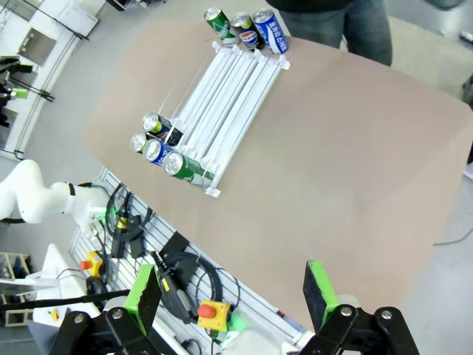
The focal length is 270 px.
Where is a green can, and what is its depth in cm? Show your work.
Position in the image: (178, 166)
Edge pixels: (183, 180), (193, 159)
Apparent size = sqrt((193 - 183)^2 + (180 - 159)^2) = 23 px
True size ≈ 4.8 cm
Depth = focal length * true size / apparent size = 270 * 4.8 / 23 = 56.3 cm
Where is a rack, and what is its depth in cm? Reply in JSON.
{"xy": [219, 111], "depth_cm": 67.5}
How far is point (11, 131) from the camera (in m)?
3.14
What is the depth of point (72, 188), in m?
0.86
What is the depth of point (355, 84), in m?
0.54
